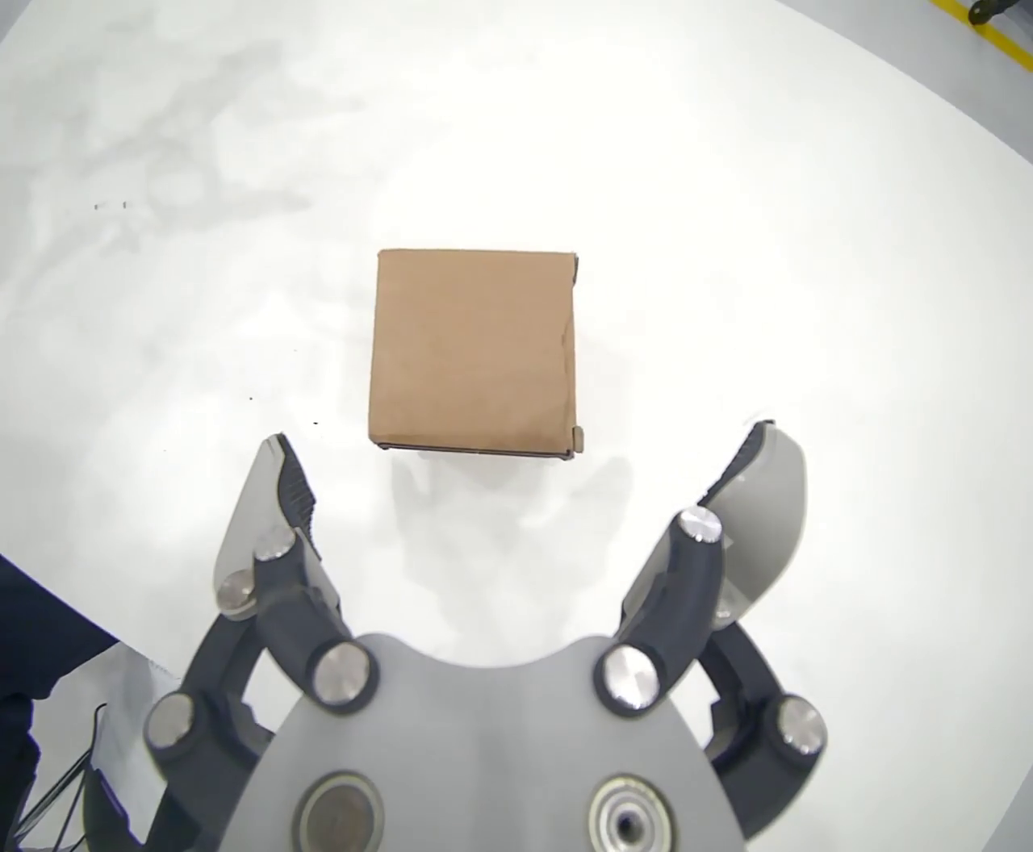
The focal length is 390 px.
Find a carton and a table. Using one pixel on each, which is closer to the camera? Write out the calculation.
Carton: at (474, 352), depth ≈ 15.6 cm
Table: at (727, 242), depth ≈ 24.1 cm
Compare the depths: 15.6 < 24.1
Answer: carton
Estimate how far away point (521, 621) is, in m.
0.23
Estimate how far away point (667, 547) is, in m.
0.08
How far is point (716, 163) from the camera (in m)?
0.24
